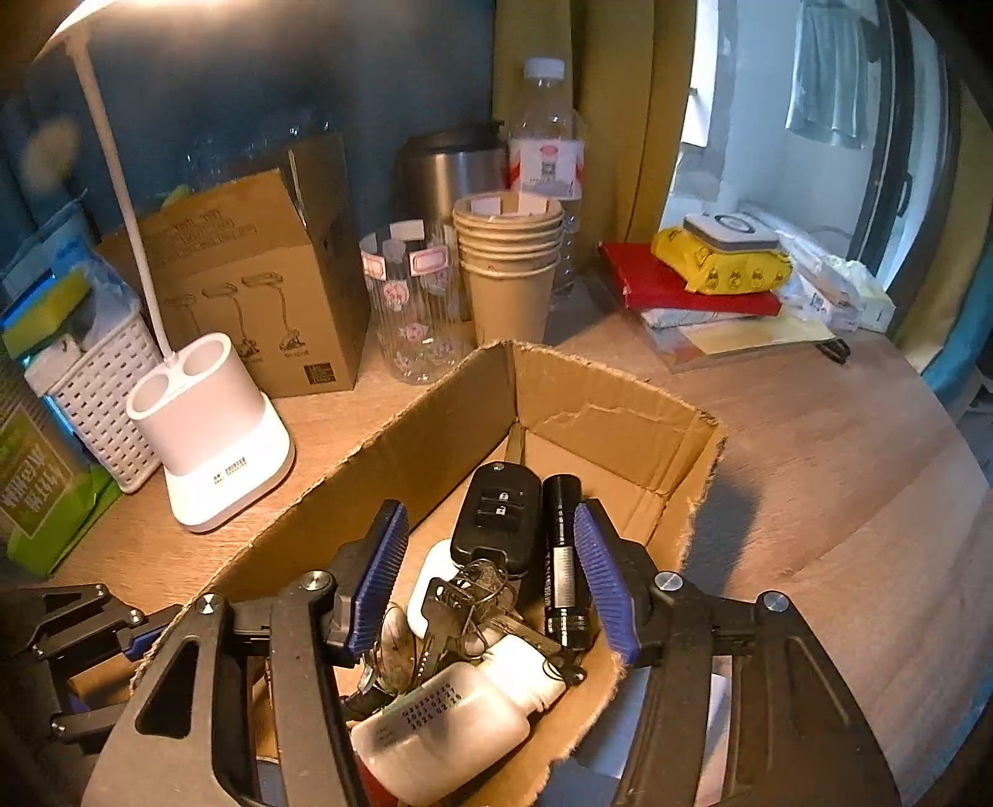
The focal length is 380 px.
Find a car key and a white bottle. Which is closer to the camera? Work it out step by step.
Car key: pixel (497, 516), depth ≈ 16.4 cm
White bottle: pixel (447, 733), depth ≈ 9.1 cm
Comparison: 9.1 < 16.4
Closer to the camera: white bottle
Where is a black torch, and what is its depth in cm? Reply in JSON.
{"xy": [562, 559], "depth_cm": 15.7}
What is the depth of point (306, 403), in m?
0.267
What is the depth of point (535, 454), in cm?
22.6
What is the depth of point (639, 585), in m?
0.075
